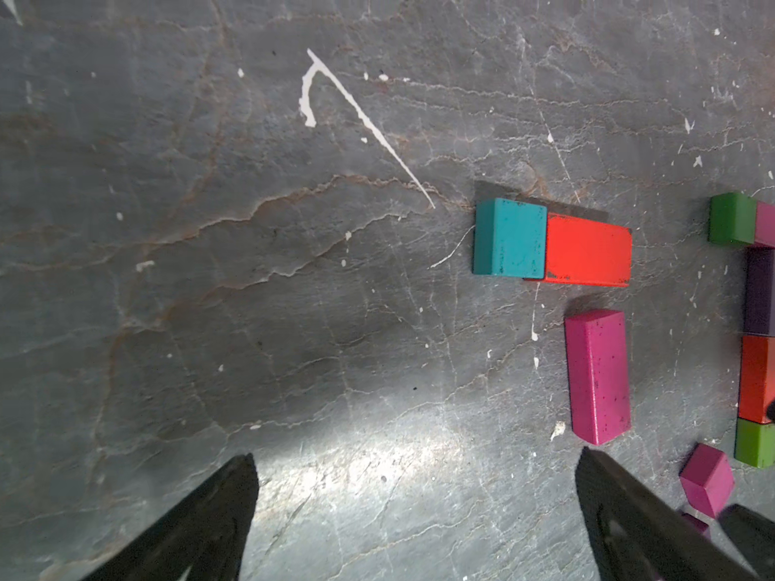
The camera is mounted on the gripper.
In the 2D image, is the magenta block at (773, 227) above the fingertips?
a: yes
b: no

a: yes

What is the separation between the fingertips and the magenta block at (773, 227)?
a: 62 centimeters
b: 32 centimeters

b: 32 centimeters

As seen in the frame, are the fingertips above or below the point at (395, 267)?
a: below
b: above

a: below

